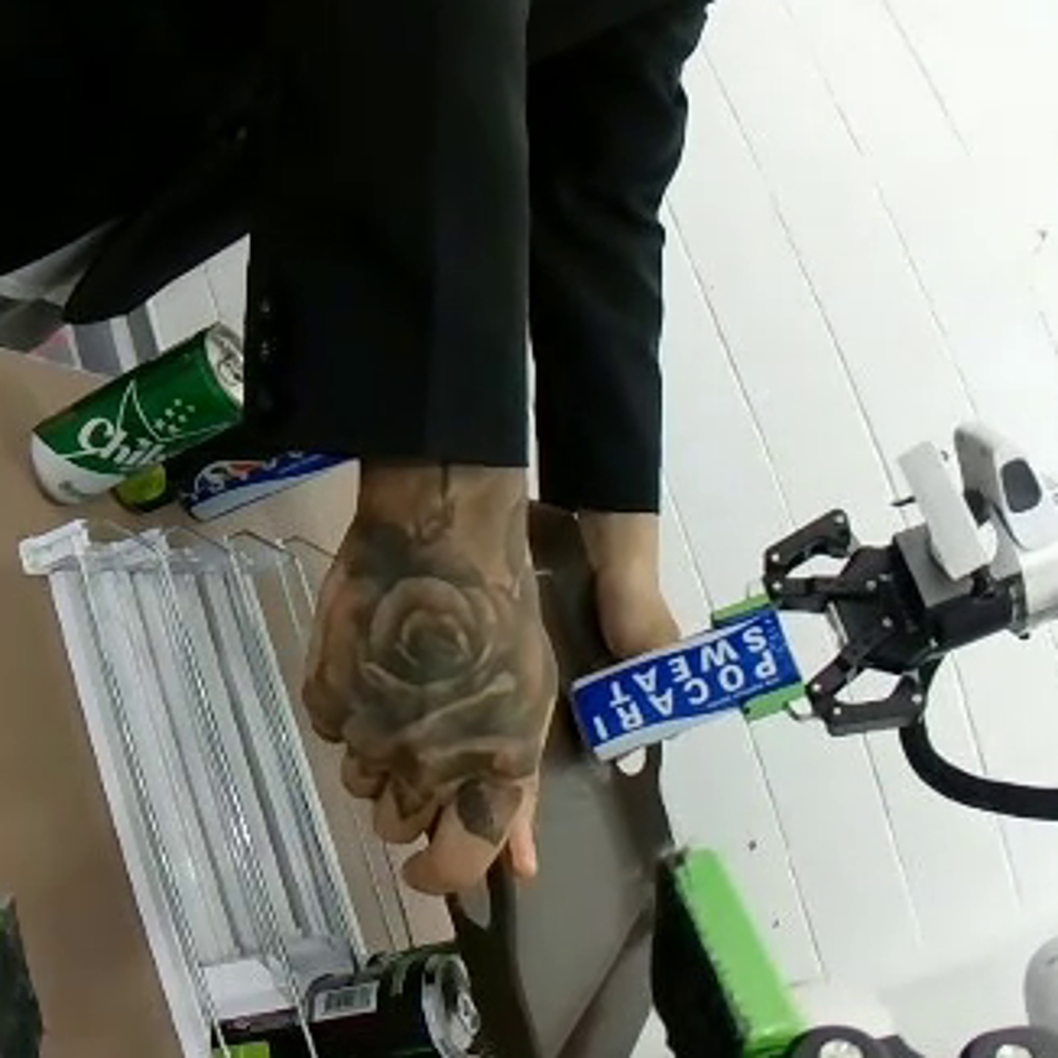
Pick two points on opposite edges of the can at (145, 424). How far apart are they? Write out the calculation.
Real span: about 4.7 cm
Edges: (121, 377), (163, 458)
Span in pixels = sqrt((163 - 121)^2 + (458 - 377)^2) = 91 px
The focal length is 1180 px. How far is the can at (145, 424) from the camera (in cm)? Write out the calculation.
Distance from the camera = focal length * real span / span in pixels = 1180 * 4.7 / 91 = 60.9 cm
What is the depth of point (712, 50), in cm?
212.2
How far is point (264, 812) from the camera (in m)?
0.711
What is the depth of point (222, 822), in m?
0.665
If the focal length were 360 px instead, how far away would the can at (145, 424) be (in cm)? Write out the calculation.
Distance from the camera = focal length * real span / span in pixels = 360 * 4.7 / 91 = 18.6 cm
